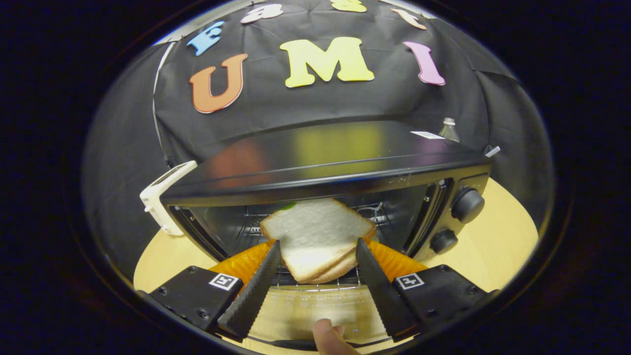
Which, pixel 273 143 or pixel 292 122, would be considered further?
pixel 292 122

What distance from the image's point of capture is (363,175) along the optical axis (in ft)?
0.299

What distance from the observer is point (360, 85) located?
488 millimetres

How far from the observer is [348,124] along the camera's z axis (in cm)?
26.1

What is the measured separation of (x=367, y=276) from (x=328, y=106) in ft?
1.930

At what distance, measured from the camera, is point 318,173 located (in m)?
0.098

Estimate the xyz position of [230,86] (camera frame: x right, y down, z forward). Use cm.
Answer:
(-36.8, -46.7, 47.3)

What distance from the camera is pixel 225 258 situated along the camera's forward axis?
17.8 centimetres

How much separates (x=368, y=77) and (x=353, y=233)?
2.102 feet

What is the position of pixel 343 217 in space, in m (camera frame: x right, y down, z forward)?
(0.025, 0.041, 0.168)

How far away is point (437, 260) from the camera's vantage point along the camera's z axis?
0.187 metres

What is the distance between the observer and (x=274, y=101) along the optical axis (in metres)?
0.518

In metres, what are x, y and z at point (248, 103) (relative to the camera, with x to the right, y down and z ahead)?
(-0.276, -0.359, 0.514)

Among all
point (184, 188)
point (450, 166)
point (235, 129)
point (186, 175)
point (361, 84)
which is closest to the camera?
point (450, 166)

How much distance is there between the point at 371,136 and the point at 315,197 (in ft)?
0.374

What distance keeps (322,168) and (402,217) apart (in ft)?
0.443

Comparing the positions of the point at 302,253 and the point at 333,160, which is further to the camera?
the point at 302,253

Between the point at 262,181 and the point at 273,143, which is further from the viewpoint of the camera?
the point at 273,143

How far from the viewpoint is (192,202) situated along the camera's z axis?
0.106m

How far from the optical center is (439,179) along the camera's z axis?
92 mm

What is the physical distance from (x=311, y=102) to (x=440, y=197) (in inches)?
22.15

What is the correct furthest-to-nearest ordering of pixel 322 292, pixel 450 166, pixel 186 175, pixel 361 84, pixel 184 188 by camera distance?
1. pixel 361 84
2. pixel 322 292
3. pixel 186 175
4. pixel 184 188
5. pixel 450 166

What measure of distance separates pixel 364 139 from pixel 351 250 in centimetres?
12.9
